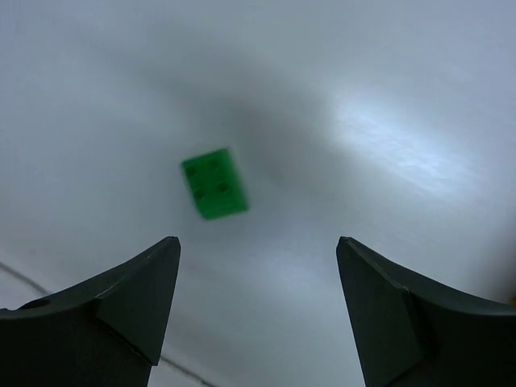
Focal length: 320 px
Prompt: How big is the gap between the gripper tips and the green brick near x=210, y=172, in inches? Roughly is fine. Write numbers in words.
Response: Three inches.

